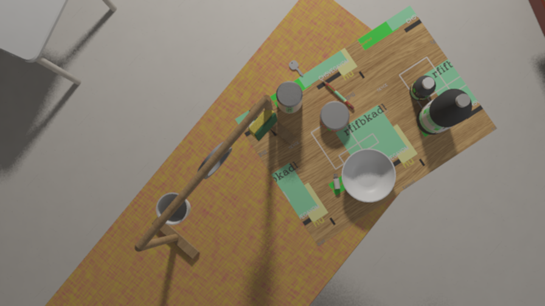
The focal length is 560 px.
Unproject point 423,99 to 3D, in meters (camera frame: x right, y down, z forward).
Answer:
(0.434, -0.155, 1.612)

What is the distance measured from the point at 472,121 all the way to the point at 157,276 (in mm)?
1016

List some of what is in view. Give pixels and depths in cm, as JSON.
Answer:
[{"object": "can", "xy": [334, 116], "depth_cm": 160.6}, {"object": "pen", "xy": [339, 95], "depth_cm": 163.7}, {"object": "bottle", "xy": [444, 112], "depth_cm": 137.9}, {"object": "sponge", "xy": [263, 124], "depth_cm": 134.6}]

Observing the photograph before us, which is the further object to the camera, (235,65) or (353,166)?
(235,65)

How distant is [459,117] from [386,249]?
120.1cm

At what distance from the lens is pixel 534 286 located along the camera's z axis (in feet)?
7.944

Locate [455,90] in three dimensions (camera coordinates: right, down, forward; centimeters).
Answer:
(45.1, -15.4, 138.4)

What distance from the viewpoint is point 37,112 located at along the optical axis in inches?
101.56

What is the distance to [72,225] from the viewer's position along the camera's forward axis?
2.524 meters

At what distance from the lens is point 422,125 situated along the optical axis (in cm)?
158.5

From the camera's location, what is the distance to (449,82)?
1638mm

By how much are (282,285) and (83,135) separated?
1388 millimetres

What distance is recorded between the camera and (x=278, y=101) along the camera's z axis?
1.543 m

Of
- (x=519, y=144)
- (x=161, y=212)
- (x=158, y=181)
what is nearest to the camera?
(x=161, y=212)

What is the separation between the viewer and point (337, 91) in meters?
1.640

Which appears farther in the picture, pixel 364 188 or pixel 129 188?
pixel 129 188

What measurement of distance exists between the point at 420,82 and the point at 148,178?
4.641ft

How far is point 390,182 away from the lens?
158.6 cm
